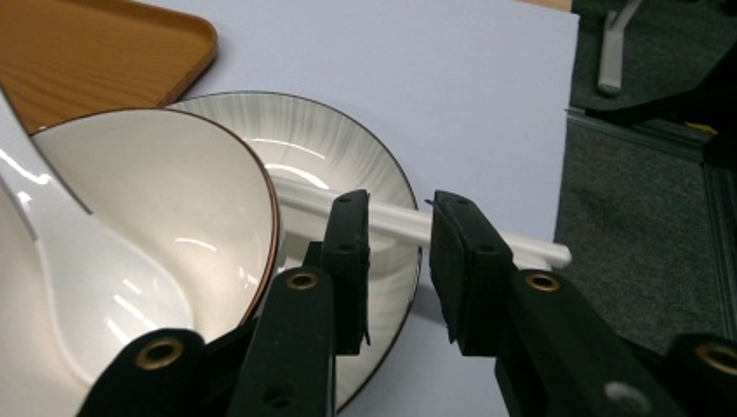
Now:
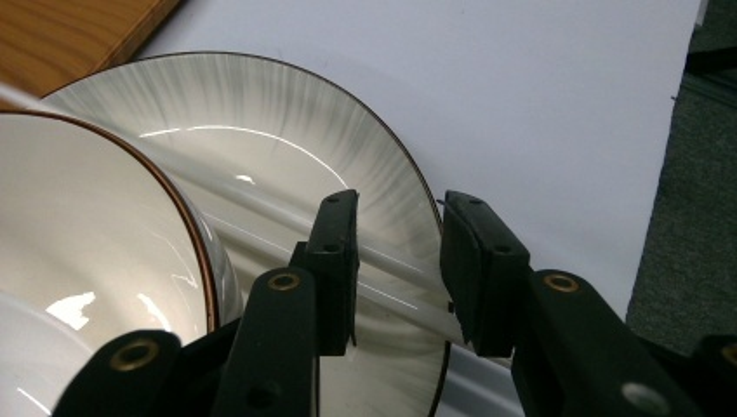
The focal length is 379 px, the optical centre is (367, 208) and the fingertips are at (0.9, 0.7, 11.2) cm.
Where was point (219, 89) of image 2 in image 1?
[242, 116]
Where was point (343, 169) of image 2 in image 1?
[336, 165]
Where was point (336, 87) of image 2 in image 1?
[330, 109]
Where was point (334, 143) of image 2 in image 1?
[327, 148]
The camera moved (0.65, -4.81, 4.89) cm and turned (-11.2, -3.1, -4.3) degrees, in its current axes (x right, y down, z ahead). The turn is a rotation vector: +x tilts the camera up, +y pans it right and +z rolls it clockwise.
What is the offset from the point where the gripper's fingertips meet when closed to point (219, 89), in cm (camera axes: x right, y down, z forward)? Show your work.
Same point in image 1: (242, 116)
Lens distortion: small
Without the rotation = (242, 116) rotated by (11.2, 3.1, 4.3) degrees = (267, 26)
Parallax in y = 26 − 89 = -63 px
Pixels from centre = 26 − 208 = -182 px
Depth = (focal length × move down − pixels from centre × move ahead) / parallax = (379 × (-4.81) − (-182) × 4.89) / (-63) = (-1822.99 − (-889.98)) / (-63) = -933.01 / (-63) = 14.8 cm
Right of the camera = (x − centre x) × depth / focal length = (219 − 367) × 14.8 / 379 = -5.8 cm
Down from the camera = (y − centre y) × depth / focal length = (89 − 208) × 14.8 / 379 = -4.6 cm
From the fingertips = (right, down, depth) − fingertips = (-5.8, -4.6, 14.8) − (0.9, 0.7, 11.2) = (-6.7, -5.3, 3.6) cm
Between the fingers? no
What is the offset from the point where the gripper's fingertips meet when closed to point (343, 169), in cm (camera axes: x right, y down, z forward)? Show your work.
Same point in image 1: (336, 165)
Lens distortion: small
Without the rotation = (336, 165) rotated by (11.2, 3.1, 4.3) degrees = (362, 86)
Parallax in y = 86 − 169 = -83 px
Pixels from centre = 86 − 208 = -122 px
Depth = (focal length × move down − pixels from centre × move ahead) / parallax = (379 × (-4.81) − (-122) × 4.89) / (-83) = (-1822.99 − (-596.58)) / (-83) = -1226.41 / (-83) = 14.8 cm
Right of the camera = (x − centre x) × depth / focal length = (343 − 367) × 14.8 / 379 = -0.9 cm
Down from the camera = (y − centre y) × depth / focal length = (169 − 208) × 14.8 / 379 = -1.5 cm
From the fingertips = (right, down, depth) − fingertips = (-0.9, -1.5, 14.8) − (0.9, 0.7, 11.2) = (-1.8, -2.2, 3.6) cm
Between the fingers? no
